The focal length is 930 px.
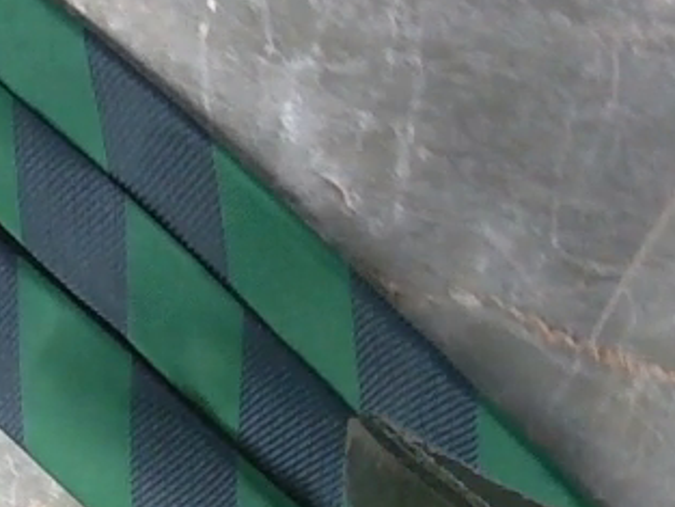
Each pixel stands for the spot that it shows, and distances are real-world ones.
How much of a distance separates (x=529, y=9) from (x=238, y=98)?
50 millimetres

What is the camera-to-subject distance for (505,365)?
182 millimetres

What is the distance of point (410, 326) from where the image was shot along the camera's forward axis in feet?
0.589

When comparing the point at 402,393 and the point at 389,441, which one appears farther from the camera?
the point at 402,393

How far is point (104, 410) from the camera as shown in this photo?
0.588 ft

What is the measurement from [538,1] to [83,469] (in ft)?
0.389

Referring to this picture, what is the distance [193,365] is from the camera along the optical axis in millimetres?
179

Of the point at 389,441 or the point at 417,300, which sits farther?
the point at 417,300

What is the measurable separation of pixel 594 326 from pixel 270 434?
6.1 centimetres

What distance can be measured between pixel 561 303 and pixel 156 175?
0.077 m

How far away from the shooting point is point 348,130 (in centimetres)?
17.5

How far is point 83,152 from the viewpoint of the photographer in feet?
0.580

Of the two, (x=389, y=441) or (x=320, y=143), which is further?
(x=320, y=143)

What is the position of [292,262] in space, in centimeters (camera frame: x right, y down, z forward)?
(-0.9, 0.2, 17.7)

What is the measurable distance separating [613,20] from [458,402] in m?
0.069

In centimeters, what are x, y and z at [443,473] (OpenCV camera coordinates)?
(1.2, 2.7, 11.8)

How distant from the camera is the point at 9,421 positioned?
0.592 feet

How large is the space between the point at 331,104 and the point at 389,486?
2.90 inches

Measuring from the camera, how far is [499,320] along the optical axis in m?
0.180

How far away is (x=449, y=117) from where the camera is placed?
174 millimetres

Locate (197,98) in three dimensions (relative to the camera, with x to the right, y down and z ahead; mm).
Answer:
(-26, -29, 175)
